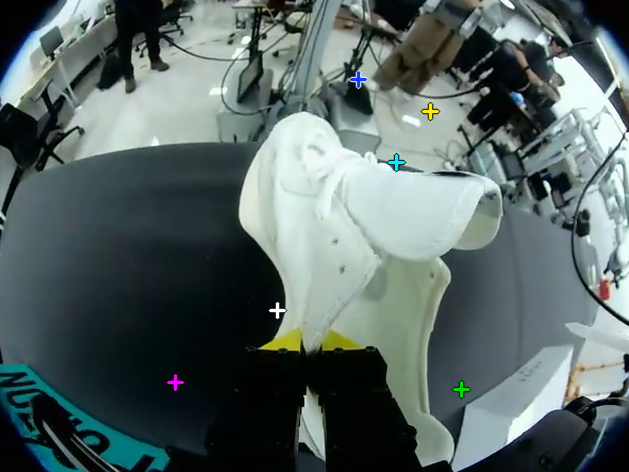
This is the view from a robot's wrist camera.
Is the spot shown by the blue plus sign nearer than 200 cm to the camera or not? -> Yes.
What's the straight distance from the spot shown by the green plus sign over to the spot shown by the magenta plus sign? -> 38.1 cm.
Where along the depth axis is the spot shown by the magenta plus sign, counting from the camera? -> 16.4 cm.
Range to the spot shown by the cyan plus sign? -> 137.1 cm.
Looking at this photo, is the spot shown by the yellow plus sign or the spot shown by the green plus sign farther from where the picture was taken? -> The spot shown by the yellow plus sign.
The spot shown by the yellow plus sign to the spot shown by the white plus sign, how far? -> 235.3 cm.
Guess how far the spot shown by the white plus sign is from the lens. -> 21.6 cm.
